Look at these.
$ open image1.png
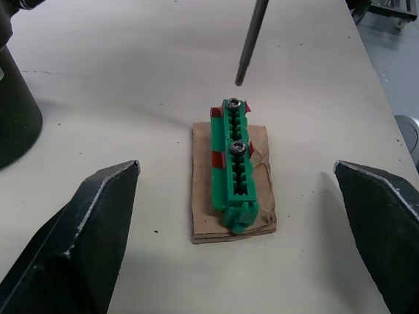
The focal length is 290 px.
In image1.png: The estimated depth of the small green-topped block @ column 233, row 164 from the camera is nine centimetres.
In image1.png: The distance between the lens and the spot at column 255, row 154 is eleven centimetres.
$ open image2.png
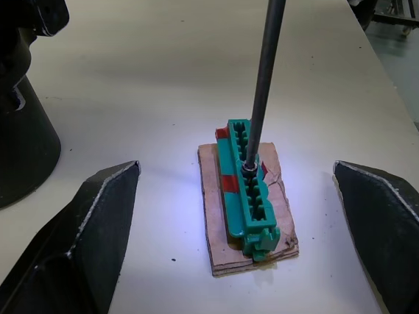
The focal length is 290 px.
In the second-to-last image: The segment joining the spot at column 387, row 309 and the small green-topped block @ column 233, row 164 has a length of six centimetres.
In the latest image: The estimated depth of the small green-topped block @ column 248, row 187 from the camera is nine centimetres.
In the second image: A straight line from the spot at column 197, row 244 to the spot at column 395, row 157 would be nine centimetres long.
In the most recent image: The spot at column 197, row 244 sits nine centimetres from the camera.
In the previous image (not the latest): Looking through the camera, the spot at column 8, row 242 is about nine centimetres away.
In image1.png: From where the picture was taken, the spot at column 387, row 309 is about eight centimetres away.
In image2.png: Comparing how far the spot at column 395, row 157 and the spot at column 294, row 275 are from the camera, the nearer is the spot at column 294, row 275.
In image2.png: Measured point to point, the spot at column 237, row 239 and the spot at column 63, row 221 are five centimetres apart.
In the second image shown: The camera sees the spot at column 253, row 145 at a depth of nine centimetres.
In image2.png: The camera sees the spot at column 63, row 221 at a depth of seven centimetres.
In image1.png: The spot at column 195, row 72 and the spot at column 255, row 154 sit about six centimetres from each other.
